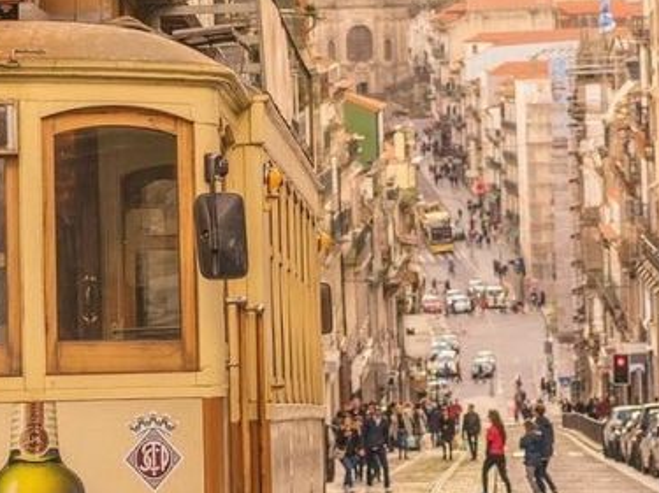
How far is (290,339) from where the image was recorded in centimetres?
1553

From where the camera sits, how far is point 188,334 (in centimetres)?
1244

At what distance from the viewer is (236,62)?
649 inches

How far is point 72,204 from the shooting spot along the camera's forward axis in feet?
40.6

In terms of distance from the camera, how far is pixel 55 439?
12208 millimetres

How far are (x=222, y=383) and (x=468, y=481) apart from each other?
170 feet

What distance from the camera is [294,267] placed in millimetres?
15822

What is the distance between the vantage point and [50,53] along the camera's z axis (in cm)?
1241

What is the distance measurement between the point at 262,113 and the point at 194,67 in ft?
2.92

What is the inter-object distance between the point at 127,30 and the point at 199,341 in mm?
1349

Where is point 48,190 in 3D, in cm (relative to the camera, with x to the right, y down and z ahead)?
(-111, -22, 1236)

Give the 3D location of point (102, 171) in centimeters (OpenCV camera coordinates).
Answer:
(-91, -30, 1248)

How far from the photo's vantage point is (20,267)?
1233cm

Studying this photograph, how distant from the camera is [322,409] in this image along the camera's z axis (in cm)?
1797

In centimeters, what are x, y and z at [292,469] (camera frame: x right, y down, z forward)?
(-18, 111, 1547)

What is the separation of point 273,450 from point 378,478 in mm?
50576

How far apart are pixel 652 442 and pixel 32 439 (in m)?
52.8

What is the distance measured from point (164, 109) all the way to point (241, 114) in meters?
0.77
